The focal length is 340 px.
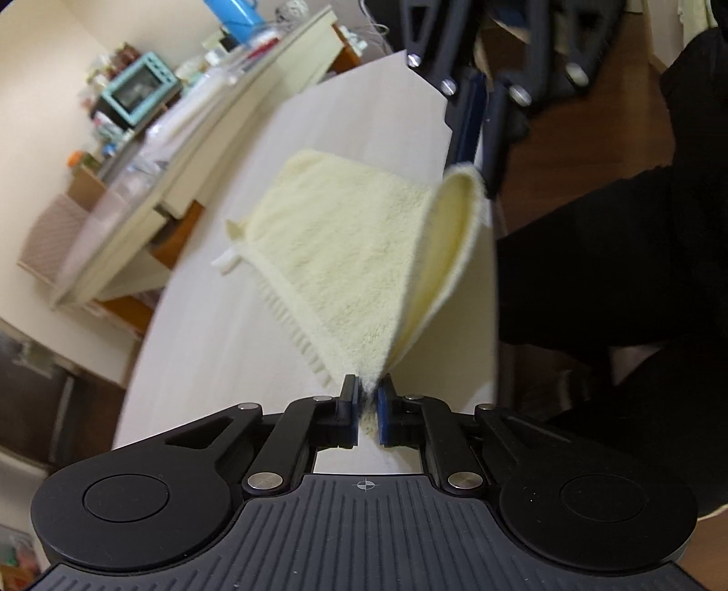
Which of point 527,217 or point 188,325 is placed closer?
point 188,325

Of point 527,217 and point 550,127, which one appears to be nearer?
point 527,217

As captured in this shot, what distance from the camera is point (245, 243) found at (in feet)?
1.001

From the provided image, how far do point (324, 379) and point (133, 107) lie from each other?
1.854 m

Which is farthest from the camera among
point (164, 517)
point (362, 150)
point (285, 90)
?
point (285, 90)

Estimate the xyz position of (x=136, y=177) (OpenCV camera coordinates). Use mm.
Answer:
(-408, -218, 481)

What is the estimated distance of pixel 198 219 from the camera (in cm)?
42.7

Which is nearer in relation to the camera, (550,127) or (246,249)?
(246,249)

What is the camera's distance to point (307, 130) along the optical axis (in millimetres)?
389

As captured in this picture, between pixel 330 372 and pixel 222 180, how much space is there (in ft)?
1.291

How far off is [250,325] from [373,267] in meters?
0.110

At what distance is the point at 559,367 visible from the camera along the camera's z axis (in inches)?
25.38

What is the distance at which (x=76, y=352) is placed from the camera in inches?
49.04

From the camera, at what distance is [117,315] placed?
826 millimetres

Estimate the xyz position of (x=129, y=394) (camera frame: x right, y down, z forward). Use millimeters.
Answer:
(-268, 109, 309)

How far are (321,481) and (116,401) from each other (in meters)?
2.147

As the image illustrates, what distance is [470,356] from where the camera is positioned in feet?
0.534

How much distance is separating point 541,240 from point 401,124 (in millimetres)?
193

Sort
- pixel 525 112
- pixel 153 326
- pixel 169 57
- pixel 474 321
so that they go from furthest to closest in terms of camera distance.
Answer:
pixel 169 57, pixel 153 326, pixel 474 321, pixel 525 112

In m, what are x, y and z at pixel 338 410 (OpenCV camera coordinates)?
(-0.008, 0.036, 0.106)

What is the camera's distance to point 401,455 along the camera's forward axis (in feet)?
0.505

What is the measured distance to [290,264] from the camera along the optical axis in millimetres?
251

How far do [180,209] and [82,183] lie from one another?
132.2 centimetres
